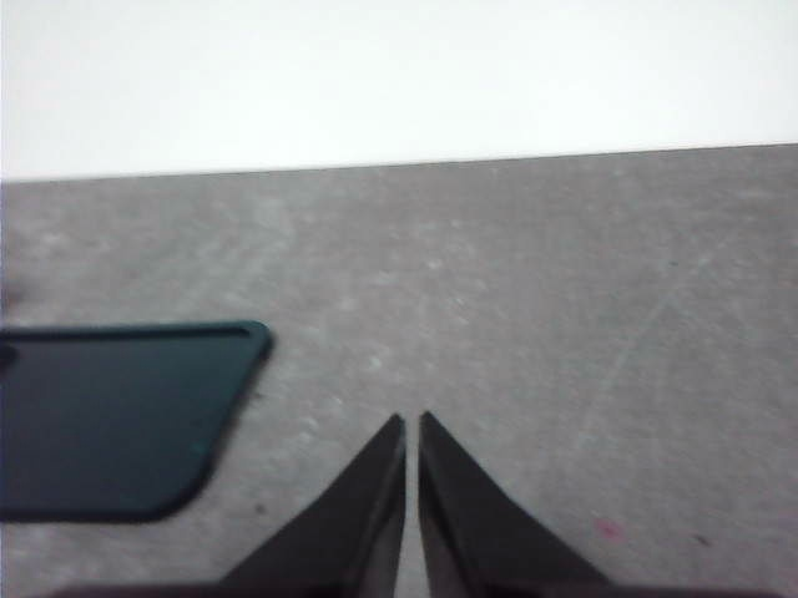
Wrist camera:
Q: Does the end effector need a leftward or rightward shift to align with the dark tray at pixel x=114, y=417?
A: left
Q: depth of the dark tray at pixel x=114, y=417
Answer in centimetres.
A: 33.0 centimeters
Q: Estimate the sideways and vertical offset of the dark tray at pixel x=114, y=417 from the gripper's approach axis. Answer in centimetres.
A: left by 17.2 centimeters, down by 11.3 centimeters
